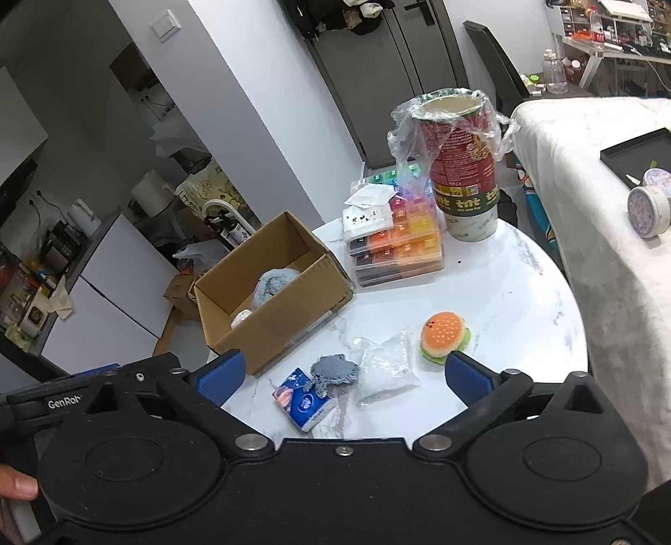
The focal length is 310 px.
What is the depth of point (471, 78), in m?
1.423
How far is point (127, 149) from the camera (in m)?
1.770
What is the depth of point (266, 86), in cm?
94.4
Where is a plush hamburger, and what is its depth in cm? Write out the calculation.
Pixel: (446, 333)
Edge pixels: (421, 353), (463, 320)
Size in pixels = sqrt((463 - 421)^2 + (353 - 320)^2) = 53 px
Actual size ≈ 6.1 cm
Depth = focal length * actual size / size in pixels = 310 * 6.1 / 53 = 35.7 cm
